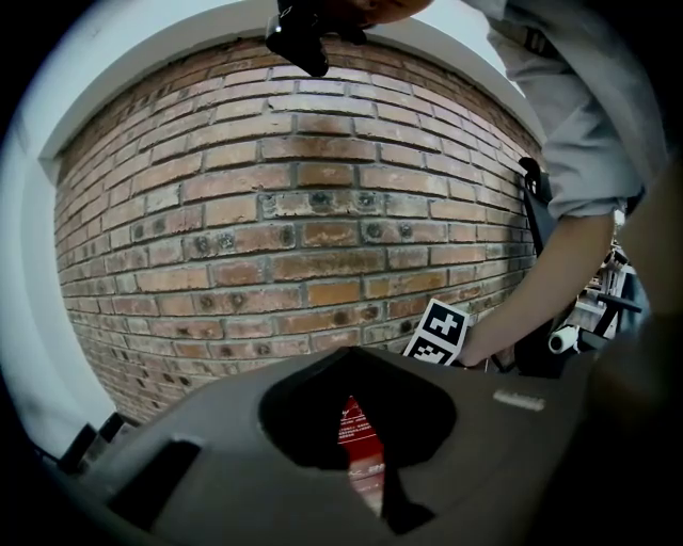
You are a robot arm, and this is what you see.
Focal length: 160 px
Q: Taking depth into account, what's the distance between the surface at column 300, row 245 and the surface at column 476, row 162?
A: The surface at column 476, row 162 lies at a distance from the surface at column 300, row 245 of about 56.8 cm.
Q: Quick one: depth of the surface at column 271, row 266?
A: The surface at column 271, row 266 appears at a camera distance of 29.6 cm.
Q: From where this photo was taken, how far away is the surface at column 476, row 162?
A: The picture puts the surface at column 476, row 162 at a depth of 35.5 cm.
